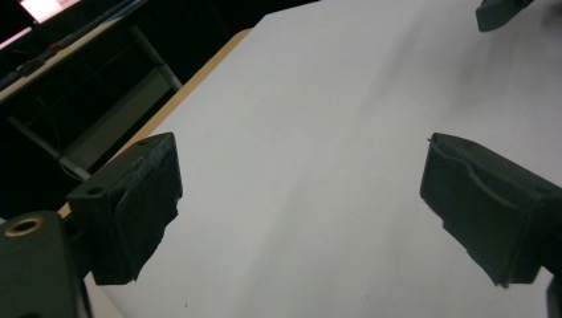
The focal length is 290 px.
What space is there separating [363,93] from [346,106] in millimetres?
23

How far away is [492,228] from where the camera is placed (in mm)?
69

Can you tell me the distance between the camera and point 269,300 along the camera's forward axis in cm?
18.7

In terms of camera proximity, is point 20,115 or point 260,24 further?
point 20,115

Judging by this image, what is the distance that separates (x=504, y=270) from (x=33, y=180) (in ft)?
5.606

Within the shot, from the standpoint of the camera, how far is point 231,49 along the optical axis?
2.033 feet

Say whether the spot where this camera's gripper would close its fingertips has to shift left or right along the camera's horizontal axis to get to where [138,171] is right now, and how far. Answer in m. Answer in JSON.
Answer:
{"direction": "left", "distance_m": 0.042}

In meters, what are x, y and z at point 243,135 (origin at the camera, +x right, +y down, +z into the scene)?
(-0.044, -0.027, 0.334)

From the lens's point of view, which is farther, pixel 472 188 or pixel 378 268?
pixel 378 268

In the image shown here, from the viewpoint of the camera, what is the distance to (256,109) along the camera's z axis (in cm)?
36.3

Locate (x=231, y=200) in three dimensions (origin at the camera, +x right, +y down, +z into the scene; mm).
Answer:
(-46, 38, 267)

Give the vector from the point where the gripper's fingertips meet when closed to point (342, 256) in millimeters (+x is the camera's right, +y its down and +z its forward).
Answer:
(35, 68, 79)

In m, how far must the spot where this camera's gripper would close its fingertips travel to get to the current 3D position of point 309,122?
0.197

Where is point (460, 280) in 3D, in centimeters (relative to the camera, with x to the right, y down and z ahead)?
(9.5, 6.4, 15.2)

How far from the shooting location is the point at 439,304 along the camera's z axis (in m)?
0.148

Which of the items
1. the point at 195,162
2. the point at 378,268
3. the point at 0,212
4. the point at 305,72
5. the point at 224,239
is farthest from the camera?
the point at 0,212

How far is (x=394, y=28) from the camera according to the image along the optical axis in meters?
0.357

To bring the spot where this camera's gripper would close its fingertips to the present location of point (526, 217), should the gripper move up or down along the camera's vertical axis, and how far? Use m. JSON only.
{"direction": "down", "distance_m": 0.017}

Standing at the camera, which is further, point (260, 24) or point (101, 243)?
point (260, 24)

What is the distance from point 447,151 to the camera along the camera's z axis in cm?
8.4

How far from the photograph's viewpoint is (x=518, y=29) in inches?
10.52

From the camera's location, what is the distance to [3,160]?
1213 millimetres

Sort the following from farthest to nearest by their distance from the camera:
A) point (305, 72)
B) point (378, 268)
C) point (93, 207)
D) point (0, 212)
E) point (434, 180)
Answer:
1. point (0, 212)
2. point (305, 72)
3. point (378, 268)
4. point (434, 180)
5. point (93, 207)

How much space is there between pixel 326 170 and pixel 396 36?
209 millimetres

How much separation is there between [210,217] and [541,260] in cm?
23.5

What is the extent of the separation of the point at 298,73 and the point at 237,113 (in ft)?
0.316

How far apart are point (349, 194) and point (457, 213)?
5.49 inches
